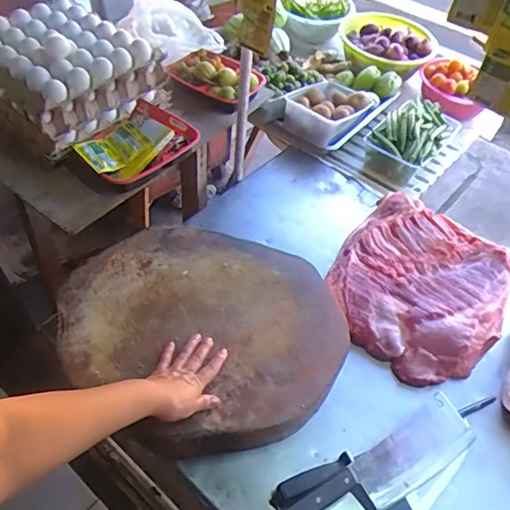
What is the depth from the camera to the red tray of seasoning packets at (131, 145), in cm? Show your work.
Opposite edges: (82, 181), (178, 116)
Actual size parallel to the image plane ~ 22.1 cm
Size in the image = sqrt((178 - 82)**2 + (181 - 116)**2) = 116 px
Focal length ~ 490 px
Distance from the camera = focal length * actual size / size in the image = 490 * 22.1 / 116 = 93.4 cm
